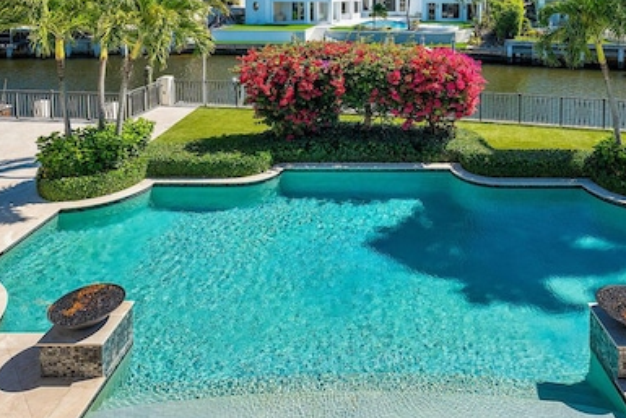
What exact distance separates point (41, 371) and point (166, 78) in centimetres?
2076

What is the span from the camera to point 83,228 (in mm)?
15369

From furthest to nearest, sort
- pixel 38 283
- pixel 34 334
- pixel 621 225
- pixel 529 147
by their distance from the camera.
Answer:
pixel 529 147 > pixel 621 225 > pixel 38 283 > pixel 34 334

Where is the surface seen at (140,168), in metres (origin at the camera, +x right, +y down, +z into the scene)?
(-4.23, -0.98, 18.00)

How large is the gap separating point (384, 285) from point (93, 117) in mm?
17057

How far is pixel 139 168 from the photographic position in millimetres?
17910

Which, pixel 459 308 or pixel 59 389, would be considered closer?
pixel 59 389

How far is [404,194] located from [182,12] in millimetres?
7016

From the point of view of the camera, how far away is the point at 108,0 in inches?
671

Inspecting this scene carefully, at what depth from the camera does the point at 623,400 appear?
7.99 meters

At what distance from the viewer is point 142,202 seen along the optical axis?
1717cm

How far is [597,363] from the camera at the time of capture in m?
9.00

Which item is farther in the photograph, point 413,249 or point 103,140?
point 103,140

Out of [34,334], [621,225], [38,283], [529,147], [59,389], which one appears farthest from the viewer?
[529,147]

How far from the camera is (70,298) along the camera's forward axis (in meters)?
9.20

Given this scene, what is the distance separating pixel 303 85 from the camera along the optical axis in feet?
63.5

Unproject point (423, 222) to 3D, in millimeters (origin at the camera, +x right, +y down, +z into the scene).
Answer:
(2385, 285, 15445)

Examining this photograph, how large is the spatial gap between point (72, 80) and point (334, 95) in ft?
109

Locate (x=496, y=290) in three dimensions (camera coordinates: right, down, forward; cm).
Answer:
(301, 133, 1164)

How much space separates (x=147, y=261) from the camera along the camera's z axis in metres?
13.3

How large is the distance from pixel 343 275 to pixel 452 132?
9606 millimetres

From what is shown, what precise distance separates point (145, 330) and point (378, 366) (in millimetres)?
3476
